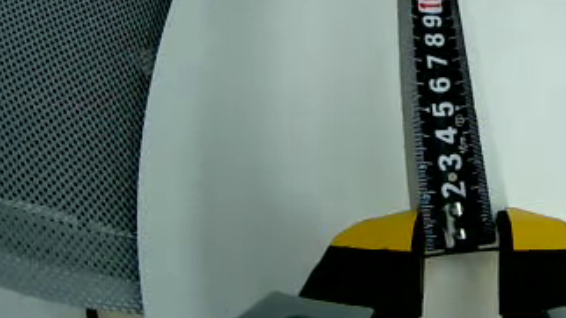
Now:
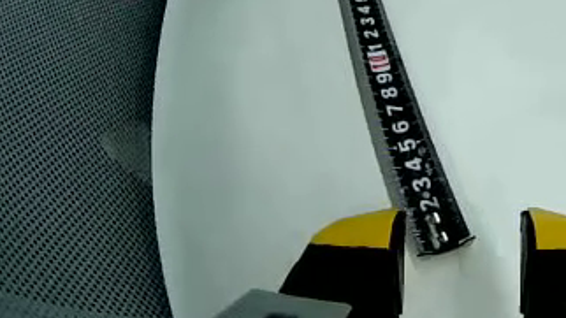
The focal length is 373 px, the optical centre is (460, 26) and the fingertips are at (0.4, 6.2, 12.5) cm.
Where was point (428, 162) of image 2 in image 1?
[463, 136]
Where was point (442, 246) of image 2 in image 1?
[456, 246]
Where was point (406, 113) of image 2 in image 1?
[451, 69]
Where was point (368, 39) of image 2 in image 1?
out of view
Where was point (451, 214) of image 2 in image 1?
[478, 208]
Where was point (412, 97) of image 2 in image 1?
[461, 50]
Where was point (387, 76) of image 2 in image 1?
[436, 19]
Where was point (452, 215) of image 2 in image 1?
[479, 210]
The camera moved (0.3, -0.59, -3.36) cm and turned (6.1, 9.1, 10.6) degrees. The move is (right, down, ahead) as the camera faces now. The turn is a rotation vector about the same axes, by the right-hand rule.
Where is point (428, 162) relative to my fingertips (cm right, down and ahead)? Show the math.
In image 1: (463, 136)
Lens distortion: too large to triangulate
Depth ≈ 16.2 cm
Right of the camera ≈ -1.5 cm
Down from the camera ≈ 6.2 cm
Offset = (right, down, depth) - fingertips = (-1.5, 6.2, 16.2) - (0.4, 6.2, 12.5) = (-1.9, 0.0, 3.7) cm
Between the fingers? no
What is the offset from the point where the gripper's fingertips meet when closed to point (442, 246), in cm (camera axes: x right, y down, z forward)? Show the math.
In image 1: (456, 246)
Lens distortion: too large to triangulate
Depth ≈ 13.7 cm
Right of the camera ≈ -0.8 cm
Down from the camera ≈ 9.3 cm
Offset = (right, down, depth) - fingertips = (-0.8, 9.3, 13.7) - (0.4, 6.2, 12.5) = (-1.2, 3.1, 1.2) cm
Between the fingers? no
